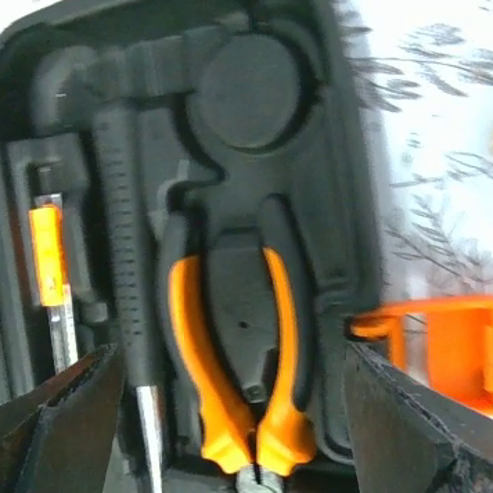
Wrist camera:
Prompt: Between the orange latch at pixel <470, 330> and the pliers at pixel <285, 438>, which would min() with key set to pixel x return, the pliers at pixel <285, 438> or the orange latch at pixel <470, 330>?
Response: the pliers

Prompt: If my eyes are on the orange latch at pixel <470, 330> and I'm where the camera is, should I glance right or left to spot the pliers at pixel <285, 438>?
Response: left

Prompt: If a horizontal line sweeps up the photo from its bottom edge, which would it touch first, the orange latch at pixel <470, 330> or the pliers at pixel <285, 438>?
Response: the pliers

